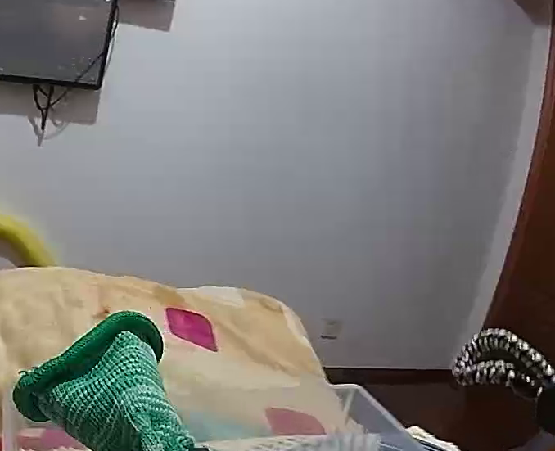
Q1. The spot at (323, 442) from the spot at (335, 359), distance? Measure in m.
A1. Roughly 1.77 m

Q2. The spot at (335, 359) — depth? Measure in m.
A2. Roughly 2.09 m

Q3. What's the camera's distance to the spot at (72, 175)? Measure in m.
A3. Roughly 1.42 m

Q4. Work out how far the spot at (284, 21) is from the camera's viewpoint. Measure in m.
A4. Roughly 1.62 m

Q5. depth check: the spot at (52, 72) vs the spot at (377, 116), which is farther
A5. The spot at (377, 116)

